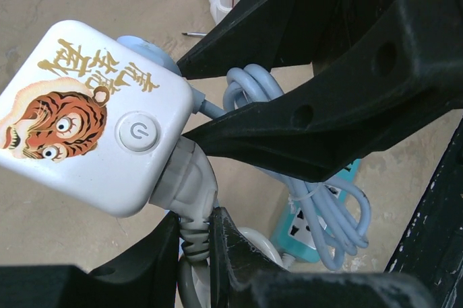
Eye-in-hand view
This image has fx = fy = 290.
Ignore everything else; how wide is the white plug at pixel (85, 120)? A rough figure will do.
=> 6 cm
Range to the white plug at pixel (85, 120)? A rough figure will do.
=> 9 cm
